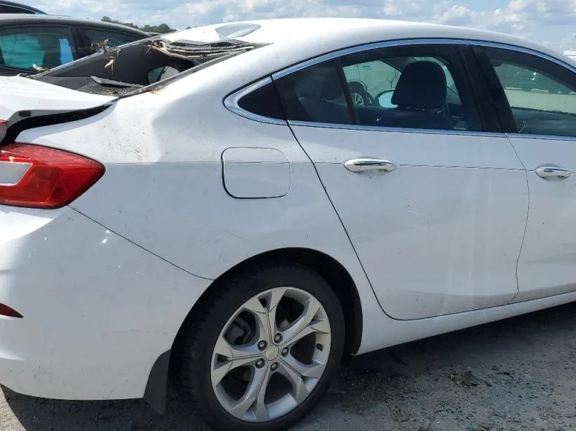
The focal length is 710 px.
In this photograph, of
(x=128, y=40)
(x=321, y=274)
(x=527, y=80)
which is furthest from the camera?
(x=128, y=40)

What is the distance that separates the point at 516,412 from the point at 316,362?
0.94 metres

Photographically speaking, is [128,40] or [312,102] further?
[128,40]

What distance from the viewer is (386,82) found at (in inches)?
126

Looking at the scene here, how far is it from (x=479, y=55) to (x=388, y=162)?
91 cm

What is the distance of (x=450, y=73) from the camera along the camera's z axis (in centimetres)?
334

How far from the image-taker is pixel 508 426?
296 cm

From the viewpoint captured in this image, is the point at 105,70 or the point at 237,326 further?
the point at 105,70

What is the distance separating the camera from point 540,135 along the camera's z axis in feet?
11.5

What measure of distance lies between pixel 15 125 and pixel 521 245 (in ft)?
7.40

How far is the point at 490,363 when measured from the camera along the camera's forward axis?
3.56m

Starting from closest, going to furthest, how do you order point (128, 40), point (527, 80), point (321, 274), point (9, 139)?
point (9, 139) < point (321, 274) < point (527, 80) < point (128, 40)

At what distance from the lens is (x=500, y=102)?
3403mm

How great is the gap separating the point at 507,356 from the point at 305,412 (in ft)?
4.26

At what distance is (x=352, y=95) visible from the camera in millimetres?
2983

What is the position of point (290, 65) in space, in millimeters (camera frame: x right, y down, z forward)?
(13, -594, 2845)

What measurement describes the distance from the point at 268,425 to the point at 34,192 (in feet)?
4.14

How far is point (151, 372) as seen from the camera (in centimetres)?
255

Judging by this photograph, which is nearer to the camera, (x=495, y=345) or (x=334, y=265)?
(x=334, y=265)

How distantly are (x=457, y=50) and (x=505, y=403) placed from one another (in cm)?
166

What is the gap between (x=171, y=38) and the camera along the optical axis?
382cm

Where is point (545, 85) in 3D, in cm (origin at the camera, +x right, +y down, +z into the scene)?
(135, -68, 366)

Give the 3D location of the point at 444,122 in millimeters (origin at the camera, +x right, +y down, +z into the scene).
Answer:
(714, -428, 3221)
